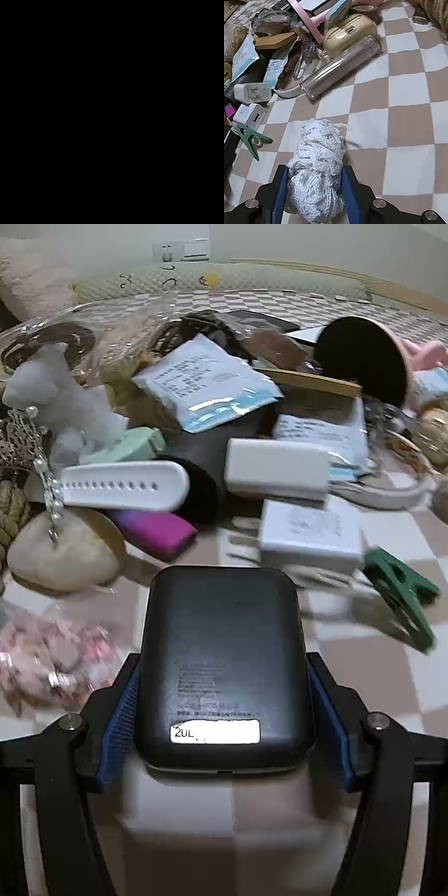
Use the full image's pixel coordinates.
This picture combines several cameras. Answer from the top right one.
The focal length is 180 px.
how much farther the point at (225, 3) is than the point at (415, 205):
594 millimeters
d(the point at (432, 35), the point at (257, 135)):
243 millimeters
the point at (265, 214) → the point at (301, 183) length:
36 millimeters
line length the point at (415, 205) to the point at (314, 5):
292 millimeters
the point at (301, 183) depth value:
101 millimeters
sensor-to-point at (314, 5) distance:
250 millimeters
